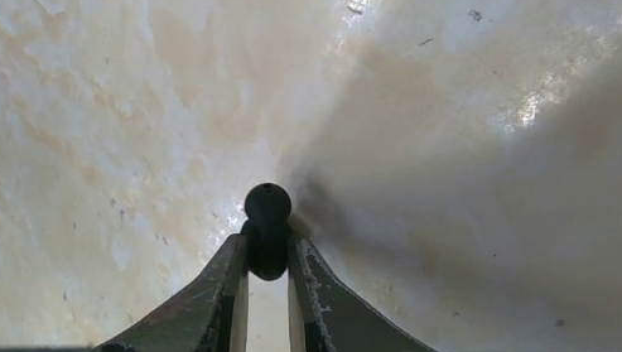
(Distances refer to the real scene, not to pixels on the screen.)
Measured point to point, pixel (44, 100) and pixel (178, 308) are 187 millimeters apart.
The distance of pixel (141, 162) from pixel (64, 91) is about 56 millimeters.
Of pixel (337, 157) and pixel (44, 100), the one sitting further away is pixel (44, 100).
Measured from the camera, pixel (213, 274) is 109 millimeters away.
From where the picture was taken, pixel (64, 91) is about 225 millimeters away.
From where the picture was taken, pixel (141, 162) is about 201 millimeters away.
